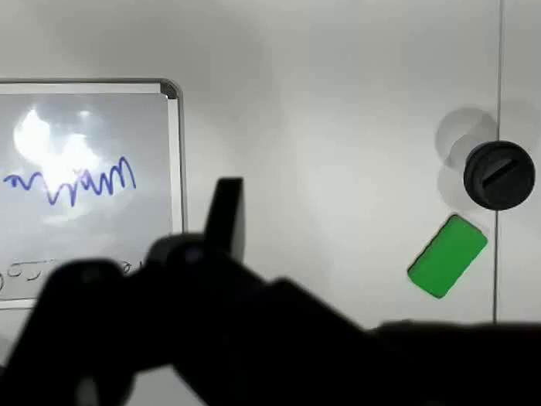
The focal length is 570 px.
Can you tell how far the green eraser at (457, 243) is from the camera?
~73 centimetres
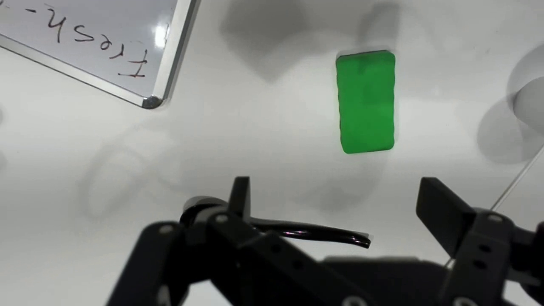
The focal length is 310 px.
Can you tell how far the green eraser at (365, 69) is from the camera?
~31 centimetres
